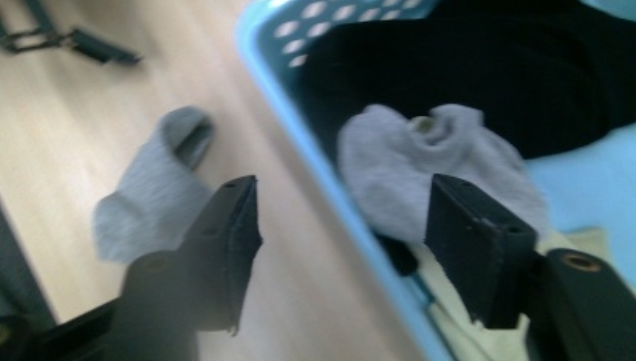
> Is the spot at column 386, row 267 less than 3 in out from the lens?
No.
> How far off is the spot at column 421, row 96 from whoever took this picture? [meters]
0.202 m.
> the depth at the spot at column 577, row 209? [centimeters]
19.7 cm.
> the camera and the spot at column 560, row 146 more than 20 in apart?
No.
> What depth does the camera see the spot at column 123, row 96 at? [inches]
9.2 in.
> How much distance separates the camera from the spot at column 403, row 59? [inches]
7.9 in.
